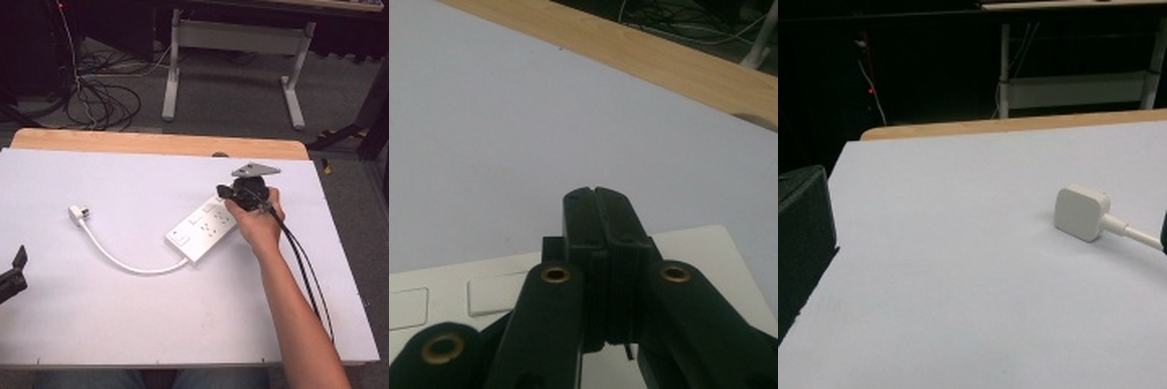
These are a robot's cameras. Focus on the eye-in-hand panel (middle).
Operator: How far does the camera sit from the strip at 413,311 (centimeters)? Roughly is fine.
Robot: 12
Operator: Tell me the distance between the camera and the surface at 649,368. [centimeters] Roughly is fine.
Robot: 7
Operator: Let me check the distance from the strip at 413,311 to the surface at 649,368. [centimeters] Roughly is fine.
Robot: 9
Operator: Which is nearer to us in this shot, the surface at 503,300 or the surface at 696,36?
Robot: surface at 503,300
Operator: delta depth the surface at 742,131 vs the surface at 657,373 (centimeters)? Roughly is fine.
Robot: 16
